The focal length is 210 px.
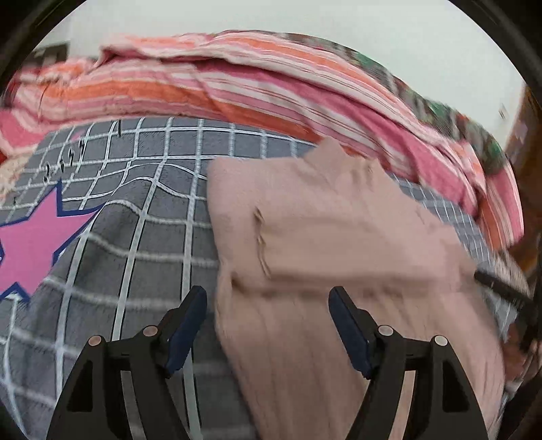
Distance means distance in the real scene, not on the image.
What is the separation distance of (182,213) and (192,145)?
0.364ft

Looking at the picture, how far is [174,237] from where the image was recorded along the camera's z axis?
15.3 centimetres

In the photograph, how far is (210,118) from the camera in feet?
0.980

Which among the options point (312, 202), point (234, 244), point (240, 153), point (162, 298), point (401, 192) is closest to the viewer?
point (162, 298)

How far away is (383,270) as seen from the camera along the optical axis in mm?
156

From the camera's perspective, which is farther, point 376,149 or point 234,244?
point 376,149

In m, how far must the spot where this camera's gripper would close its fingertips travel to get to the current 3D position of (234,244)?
0.041

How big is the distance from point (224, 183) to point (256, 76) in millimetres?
226

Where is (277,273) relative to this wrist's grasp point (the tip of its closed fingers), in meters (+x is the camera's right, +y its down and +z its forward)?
(0.007, -0.010, 0.001)

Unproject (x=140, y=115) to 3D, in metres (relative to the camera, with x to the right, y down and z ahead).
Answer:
(-0.232, -0.219, 0.282)

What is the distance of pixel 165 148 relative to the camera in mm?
222

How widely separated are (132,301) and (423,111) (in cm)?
73.2

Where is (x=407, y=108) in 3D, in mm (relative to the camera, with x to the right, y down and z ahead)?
(356, -326, 367)

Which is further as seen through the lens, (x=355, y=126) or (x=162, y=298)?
(x=355, y=126)

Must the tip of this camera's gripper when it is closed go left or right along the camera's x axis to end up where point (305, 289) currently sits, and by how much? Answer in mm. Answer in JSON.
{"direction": "right", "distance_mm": 25}

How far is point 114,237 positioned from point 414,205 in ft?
1.393

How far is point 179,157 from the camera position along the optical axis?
22.8 centimetres

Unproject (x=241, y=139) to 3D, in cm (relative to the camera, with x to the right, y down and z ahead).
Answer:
(-3.4, -12.5, 24.9)

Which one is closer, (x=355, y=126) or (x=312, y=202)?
(x=312, y=202)

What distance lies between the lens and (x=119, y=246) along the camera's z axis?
12.5cm

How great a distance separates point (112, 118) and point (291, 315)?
44.6 cm

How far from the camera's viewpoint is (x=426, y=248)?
0.222 meters

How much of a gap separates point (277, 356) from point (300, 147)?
260 millimetres

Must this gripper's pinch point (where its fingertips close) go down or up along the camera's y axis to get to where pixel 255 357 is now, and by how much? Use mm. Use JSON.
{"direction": "down", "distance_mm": 29}

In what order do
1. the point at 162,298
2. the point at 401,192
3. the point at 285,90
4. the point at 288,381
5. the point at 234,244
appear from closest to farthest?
the point at 288,381 → the point at 162,298 → the point at 234,244 → the point at 285,90 → the point at 401,192

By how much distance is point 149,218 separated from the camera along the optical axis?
15.4 centimetres

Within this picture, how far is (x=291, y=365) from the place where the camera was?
0.314 feet
